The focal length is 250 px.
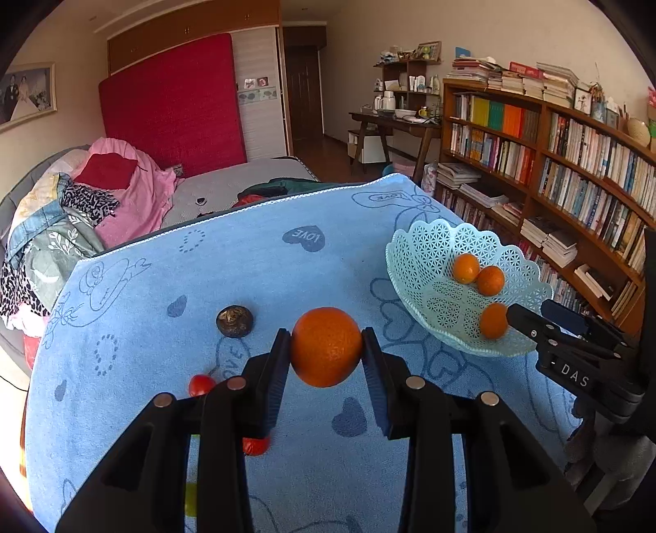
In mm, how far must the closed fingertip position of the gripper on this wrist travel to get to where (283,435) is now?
124

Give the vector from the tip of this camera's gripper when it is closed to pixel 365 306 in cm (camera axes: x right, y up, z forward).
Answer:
(4.6, -0.6, 15.6)

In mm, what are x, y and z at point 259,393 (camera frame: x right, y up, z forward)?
(-21, -38, 70)

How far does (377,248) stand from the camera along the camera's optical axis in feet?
1.185

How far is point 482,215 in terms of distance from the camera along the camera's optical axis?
1.431m

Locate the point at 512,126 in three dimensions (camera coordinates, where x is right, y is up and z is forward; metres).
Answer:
(1.086, 0.841, 0.978)

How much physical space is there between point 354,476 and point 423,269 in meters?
0.253

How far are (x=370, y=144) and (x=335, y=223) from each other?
263.4 centimetres

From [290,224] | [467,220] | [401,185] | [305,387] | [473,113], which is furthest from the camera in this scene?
[467,220]

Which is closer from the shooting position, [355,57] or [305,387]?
[305,387]

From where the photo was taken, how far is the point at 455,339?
0.566ft

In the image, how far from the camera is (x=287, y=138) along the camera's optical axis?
10.089 ft

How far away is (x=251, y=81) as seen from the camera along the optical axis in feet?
8.044

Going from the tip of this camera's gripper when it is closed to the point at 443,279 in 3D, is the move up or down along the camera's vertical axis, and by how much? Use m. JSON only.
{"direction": "up", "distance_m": 0.024}

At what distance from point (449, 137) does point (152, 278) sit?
1920mm

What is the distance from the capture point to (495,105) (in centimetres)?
103.1

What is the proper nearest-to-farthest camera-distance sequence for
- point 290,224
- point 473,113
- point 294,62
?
point 290,224 < point 473,113 < point 294,62

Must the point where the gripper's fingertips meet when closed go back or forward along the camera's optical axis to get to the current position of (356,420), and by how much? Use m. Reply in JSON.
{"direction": "forward", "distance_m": 0.061}

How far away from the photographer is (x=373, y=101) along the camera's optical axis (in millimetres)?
2713

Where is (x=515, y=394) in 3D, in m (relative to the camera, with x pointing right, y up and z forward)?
(0.189, -0.123, 0.175)

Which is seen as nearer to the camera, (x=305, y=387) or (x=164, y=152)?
(x=305, y=387)

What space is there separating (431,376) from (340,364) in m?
0.162

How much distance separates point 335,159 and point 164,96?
2457 millimetres

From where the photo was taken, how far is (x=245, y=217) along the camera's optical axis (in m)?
0.465

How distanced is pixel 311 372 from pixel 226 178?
6.453ft

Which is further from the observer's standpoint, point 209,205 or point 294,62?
point 294,62

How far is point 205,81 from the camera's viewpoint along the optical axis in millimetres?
1993
